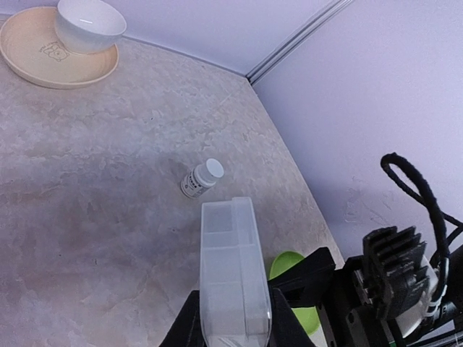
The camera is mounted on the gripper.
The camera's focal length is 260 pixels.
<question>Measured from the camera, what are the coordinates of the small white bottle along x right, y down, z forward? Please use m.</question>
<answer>[-0.037, 0.005, 0.324]</answer>
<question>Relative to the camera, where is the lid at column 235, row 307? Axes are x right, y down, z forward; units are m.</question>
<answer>[0.001, 0.042, 0.074]</answer>
